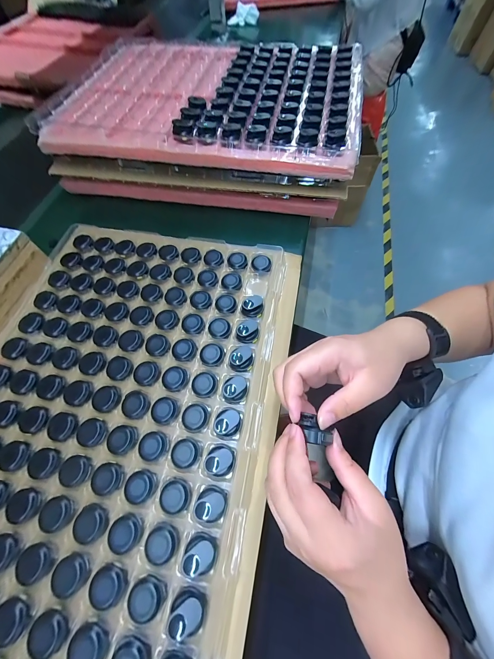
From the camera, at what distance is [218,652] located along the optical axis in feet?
0.643

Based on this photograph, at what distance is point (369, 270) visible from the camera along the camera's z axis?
4.185ft

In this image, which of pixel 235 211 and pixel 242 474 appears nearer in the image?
pixel 242 474

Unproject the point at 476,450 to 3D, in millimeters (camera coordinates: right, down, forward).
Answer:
(192, 101, 207)

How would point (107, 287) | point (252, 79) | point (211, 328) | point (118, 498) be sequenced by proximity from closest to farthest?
point (118, 498) → point (211, 328) → point (107, 287) → point (252, 79)

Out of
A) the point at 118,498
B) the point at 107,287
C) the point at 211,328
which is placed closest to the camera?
the point at 118,498

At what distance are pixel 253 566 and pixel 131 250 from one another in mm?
420

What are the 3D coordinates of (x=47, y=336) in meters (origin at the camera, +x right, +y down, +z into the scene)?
(-0.261, 0.009, 0.322)

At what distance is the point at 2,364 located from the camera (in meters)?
0.308

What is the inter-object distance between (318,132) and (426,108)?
2139 mm

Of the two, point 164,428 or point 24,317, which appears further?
point 24,317

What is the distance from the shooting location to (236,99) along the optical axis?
40.0cm

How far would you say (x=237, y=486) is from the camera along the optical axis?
24.2cm

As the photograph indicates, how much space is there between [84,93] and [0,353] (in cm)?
46.2

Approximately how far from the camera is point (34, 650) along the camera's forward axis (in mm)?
197

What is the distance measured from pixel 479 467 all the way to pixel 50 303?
50.9cm

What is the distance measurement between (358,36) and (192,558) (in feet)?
4.872

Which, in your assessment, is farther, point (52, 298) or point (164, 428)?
point (52, 298)

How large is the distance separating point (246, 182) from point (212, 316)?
0.225m

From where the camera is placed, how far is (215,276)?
0.357 meters

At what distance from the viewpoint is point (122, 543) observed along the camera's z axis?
22.5cm

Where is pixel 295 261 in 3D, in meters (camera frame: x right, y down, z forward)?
(0.075, -0.104, 0.377)

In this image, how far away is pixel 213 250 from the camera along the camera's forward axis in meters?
0.376
